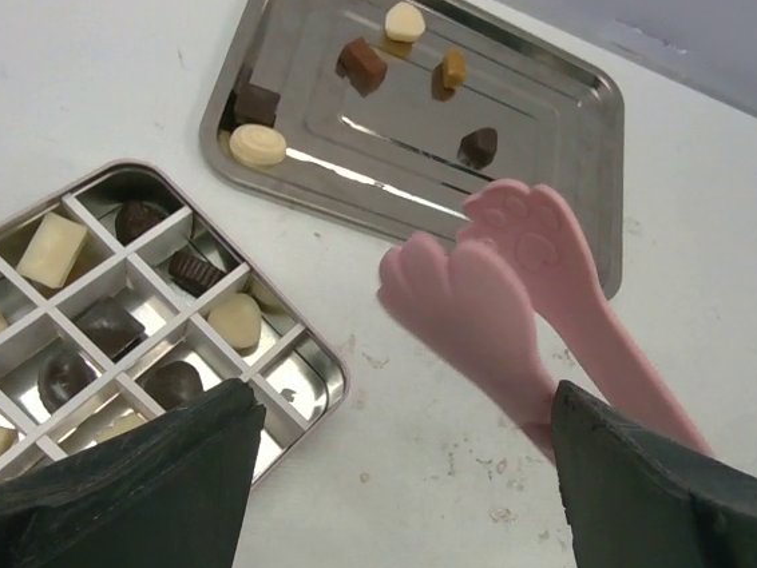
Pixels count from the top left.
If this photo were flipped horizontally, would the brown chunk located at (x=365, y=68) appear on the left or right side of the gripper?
right
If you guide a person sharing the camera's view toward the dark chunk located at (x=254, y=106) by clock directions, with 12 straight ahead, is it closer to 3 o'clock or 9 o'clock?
9 o'clock
